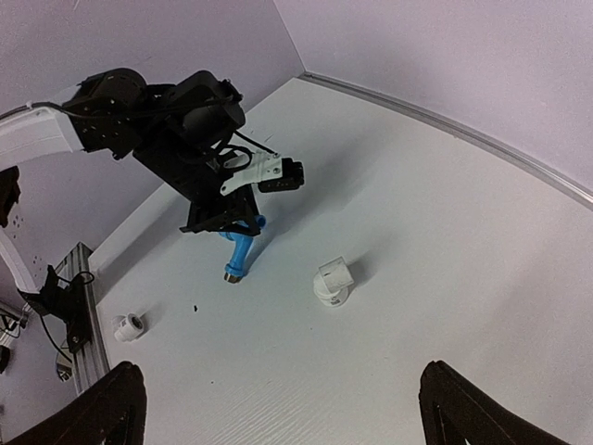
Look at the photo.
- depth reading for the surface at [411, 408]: 28.2 cm
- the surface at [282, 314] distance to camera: 40.9 cm
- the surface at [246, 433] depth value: 33.0 cm
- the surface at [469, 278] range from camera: 33.5 cm
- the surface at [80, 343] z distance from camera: 50.6 cm
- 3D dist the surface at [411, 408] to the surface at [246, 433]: 19.8 cm
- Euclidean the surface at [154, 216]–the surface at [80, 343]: 31.7 cm
